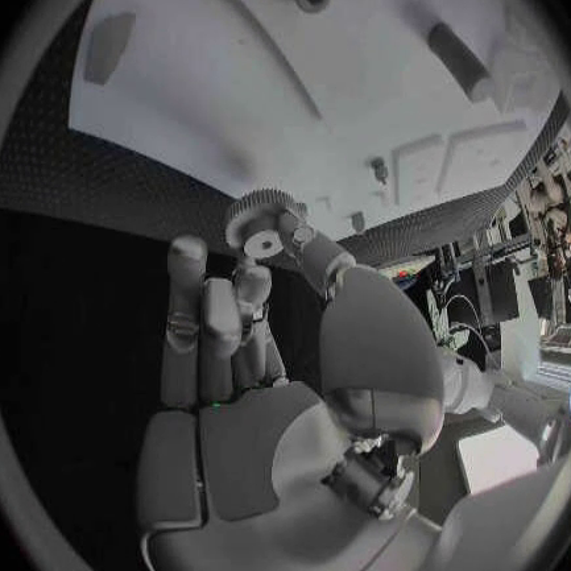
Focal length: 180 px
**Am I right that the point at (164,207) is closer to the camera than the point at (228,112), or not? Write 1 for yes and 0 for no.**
0

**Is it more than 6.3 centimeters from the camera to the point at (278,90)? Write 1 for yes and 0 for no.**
1

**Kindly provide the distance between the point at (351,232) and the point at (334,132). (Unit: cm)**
Somewhere around 22.4 centimeters.

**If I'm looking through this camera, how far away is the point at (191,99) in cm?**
I'd estimate 7.5 centimeters.

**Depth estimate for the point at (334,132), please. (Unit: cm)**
The depth is 11.1 centimeters.

